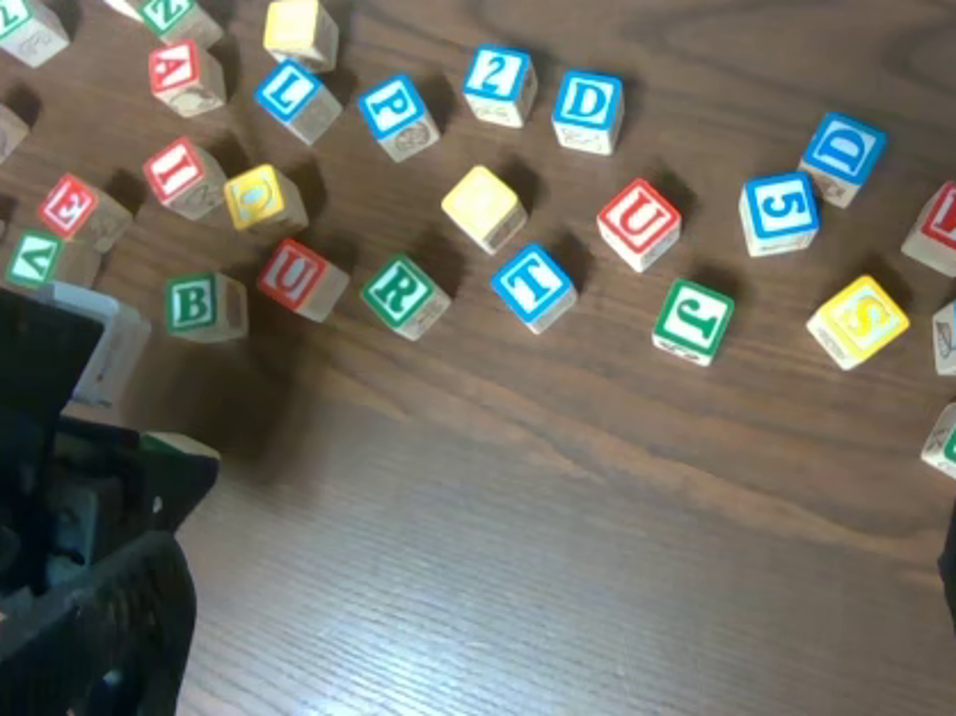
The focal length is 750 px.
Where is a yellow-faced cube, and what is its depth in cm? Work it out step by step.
Pixel: (858, 319)
Edge pixels: (825, 347), (890, 297)
Size in pixels = sqrt((890 - 825)**2 + (347 - 297)**2) = 82 px
Physical size ~ 3.6 cm
Distance = focal length * physical size / size in pixels = 750 * 3.6 / 82 = 32.9 cm
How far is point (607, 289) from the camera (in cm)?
38.7
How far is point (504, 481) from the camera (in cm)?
37.3
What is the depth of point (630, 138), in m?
0.404
